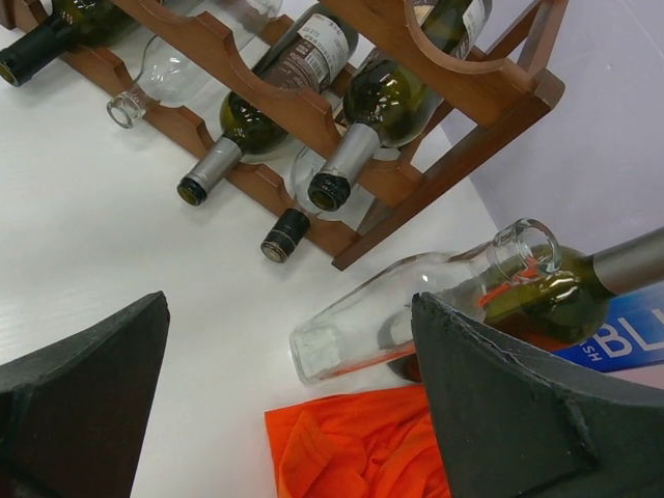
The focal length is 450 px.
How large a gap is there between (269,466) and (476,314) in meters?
0.22

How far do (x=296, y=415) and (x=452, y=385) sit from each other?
29.1cm

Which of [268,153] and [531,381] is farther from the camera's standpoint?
[268,153]

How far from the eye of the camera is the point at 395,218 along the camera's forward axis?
0.38 metres

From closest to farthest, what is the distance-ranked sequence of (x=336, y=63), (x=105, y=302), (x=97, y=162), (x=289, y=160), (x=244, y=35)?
(x=105, y=302)
(x=97, y=162)
(x=289, y=160)
(x=336, y=63)
(x=244, y=35)

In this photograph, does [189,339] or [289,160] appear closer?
[189,339]

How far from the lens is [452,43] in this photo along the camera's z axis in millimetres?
393

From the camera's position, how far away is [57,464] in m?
0.08

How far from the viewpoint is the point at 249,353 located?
0.40 m

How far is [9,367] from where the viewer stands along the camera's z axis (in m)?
0.08

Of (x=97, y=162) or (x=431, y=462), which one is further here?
(x=97, y=162)

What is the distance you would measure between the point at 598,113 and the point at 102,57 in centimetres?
51.5

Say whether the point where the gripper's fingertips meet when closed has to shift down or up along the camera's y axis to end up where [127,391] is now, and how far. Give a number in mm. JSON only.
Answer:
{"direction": "down", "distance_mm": 18}

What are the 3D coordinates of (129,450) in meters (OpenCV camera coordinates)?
(-0.052, 0.051, 0.109)

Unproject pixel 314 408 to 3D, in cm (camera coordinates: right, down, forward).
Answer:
(-1.6, 13.9, 39.1)

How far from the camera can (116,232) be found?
38.8 centimetres

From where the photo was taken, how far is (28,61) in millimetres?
376

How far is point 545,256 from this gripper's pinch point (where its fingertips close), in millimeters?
137

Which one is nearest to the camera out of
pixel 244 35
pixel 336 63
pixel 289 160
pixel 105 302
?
pixel 105 302

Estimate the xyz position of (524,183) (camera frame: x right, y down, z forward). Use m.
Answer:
(0.243, -0.084, 0.592)

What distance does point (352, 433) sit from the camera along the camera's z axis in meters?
0.40

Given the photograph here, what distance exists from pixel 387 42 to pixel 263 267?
23.9 centimetres

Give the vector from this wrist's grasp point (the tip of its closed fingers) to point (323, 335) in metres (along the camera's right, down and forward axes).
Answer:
(0.007, 0.051, 0.204)

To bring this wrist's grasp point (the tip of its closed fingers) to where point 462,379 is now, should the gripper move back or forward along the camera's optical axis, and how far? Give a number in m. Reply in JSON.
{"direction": "back", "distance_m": 0.041}

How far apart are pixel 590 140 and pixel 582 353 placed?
0.876 feet

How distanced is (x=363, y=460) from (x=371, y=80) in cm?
31.2

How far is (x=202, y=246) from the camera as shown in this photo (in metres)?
0.42
